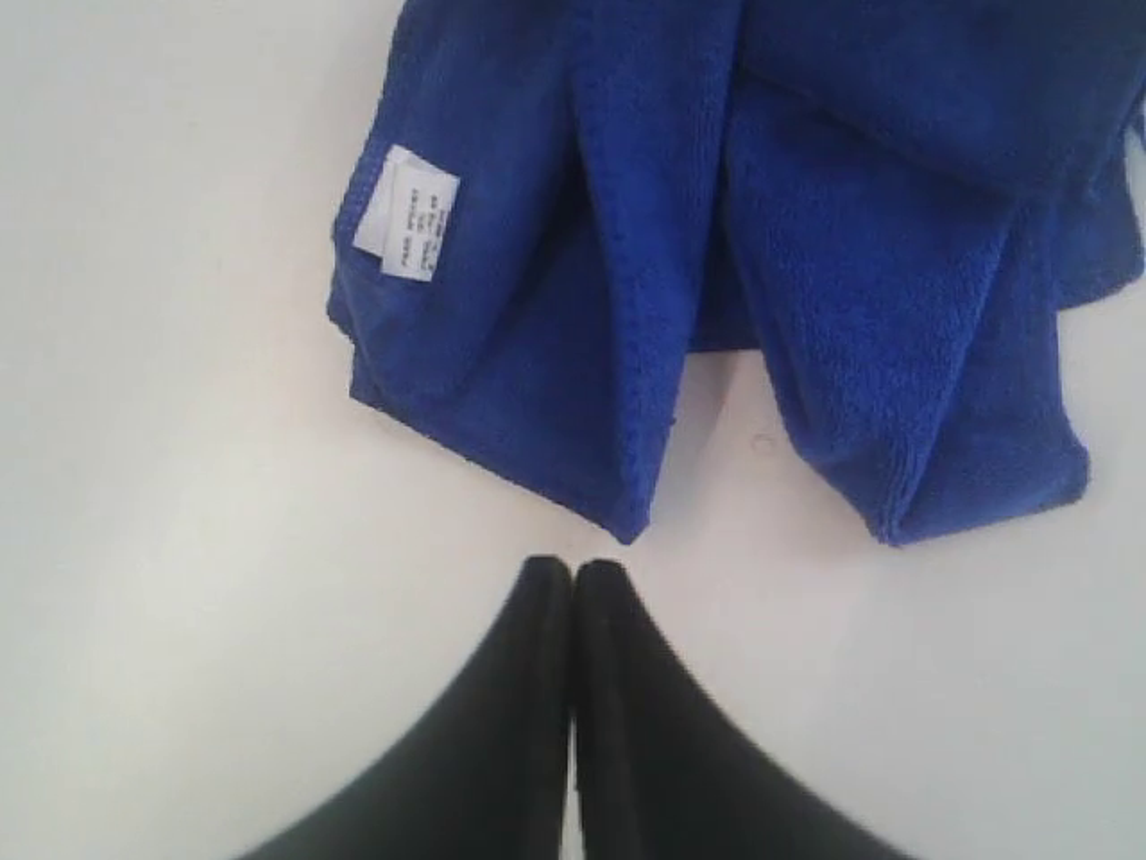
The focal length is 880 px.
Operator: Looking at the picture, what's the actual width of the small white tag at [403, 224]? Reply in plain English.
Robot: Around 0.7 inches across.
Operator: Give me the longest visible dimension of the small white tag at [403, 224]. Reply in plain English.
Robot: Approximately 1.0 inches.
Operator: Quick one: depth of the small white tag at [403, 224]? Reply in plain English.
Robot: The depth is 7.9 inches.
